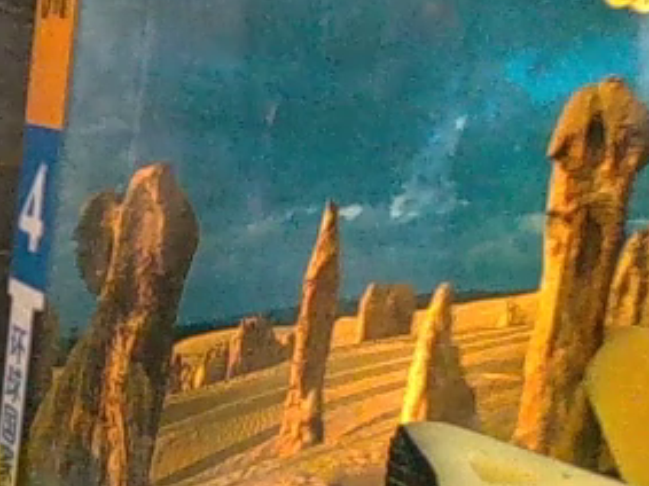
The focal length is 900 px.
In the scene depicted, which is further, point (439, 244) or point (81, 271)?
point (439, 244)

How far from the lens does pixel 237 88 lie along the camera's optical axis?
11.0 centimetres

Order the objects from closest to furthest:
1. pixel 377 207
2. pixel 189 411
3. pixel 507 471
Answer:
pixel 507 471, pixel 189 411, pixel 377 207

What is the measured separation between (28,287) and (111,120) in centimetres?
2.0

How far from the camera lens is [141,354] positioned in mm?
106

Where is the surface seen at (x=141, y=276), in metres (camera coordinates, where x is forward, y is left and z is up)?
(0.103, 0.021, -0.004)

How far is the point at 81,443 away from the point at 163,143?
0.035m

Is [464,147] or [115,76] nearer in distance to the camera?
[115,76]

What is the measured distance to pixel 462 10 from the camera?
0.143 m

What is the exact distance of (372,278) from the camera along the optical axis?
5.48 inches

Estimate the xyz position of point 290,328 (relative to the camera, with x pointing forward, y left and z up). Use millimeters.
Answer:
(127, 5, -12)

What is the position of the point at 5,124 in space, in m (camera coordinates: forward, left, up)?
(0.102, 0.038, 0.014)

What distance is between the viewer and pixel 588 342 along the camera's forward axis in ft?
0.618

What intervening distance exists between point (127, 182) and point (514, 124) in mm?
83

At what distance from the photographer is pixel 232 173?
11.2cm

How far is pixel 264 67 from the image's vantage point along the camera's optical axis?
113mm

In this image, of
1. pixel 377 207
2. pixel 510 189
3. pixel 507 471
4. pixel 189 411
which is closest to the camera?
pixel 507 471

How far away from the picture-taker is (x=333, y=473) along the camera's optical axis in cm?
13.9

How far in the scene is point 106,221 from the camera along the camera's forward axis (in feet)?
0.321

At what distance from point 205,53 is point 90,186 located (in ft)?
0.072

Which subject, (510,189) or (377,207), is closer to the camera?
(377,207)

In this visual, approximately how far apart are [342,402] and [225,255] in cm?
3.6

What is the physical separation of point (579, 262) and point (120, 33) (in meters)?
0.114
